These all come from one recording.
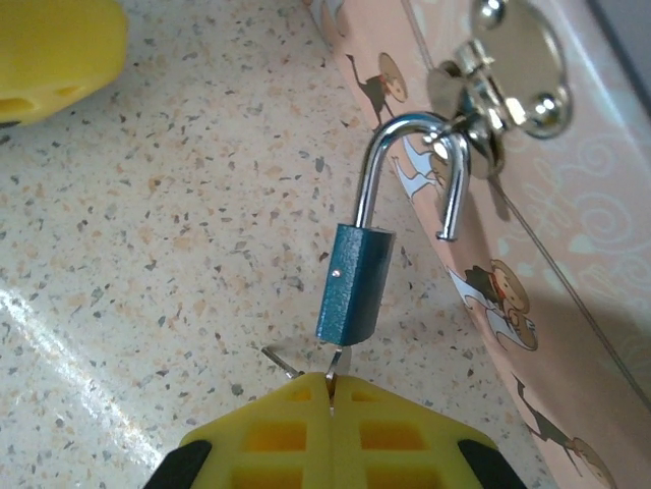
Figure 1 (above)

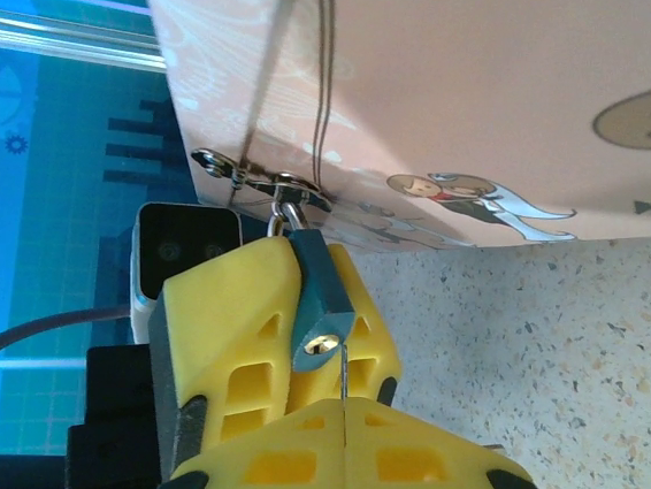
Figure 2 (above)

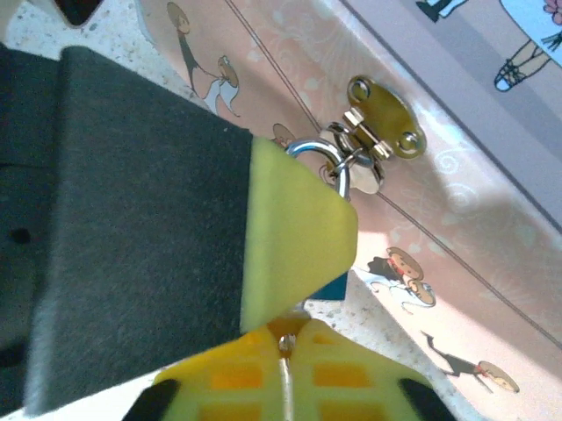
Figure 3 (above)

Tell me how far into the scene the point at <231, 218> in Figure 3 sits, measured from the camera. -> 5.6 centimetres.
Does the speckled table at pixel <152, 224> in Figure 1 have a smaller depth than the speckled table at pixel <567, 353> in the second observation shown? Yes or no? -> Yes.
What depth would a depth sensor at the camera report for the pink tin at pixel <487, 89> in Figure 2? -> 5.1 centimetres.
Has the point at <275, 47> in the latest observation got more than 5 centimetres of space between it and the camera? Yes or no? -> Yes.
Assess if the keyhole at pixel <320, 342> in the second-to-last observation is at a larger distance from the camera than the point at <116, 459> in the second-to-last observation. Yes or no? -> No.
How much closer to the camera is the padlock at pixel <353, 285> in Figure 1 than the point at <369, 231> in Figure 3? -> 4.1 centimetres.
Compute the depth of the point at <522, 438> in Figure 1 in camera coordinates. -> 12.7 centimetres.
